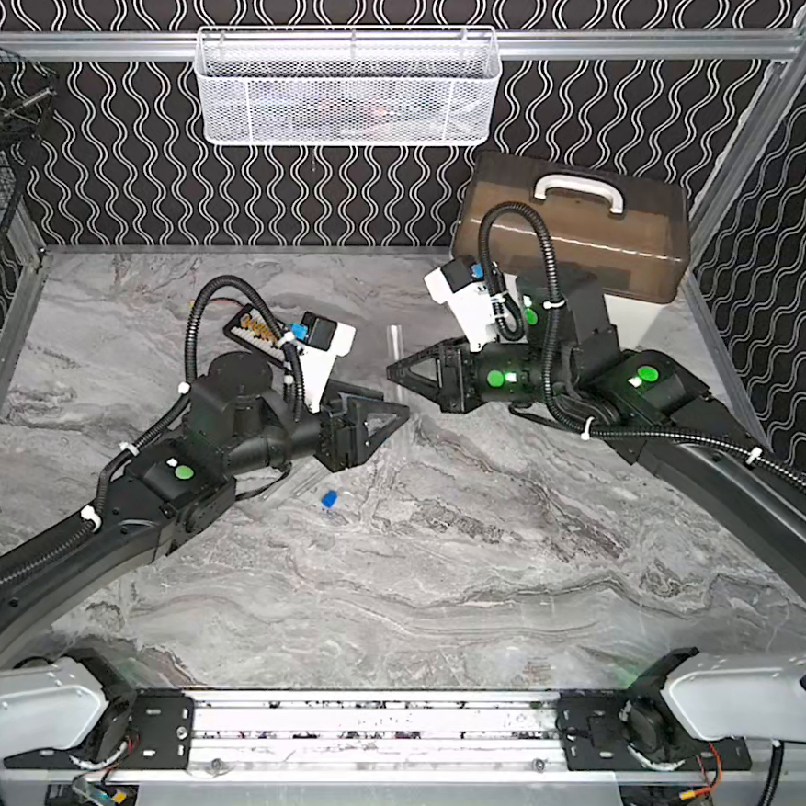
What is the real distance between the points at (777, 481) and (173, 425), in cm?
47.5
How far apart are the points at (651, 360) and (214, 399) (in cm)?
35.6
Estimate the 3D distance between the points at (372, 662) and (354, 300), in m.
0.56
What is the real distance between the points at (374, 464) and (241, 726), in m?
0.36
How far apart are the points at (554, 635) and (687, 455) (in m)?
0.43
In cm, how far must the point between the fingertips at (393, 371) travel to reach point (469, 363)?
10.2
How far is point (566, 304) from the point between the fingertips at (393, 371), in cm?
22.4
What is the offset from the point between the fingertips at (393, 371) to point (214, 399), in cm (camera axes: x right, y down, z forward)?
-16.5, 1.2, -16.0
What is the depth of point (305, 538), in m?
0.90
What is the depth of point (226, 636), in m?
0.83
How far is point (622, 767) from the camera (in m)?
0.73
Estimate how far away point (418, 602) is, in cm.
85.4
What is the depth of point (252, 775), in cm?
74.8
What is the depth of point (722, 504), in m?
0.49
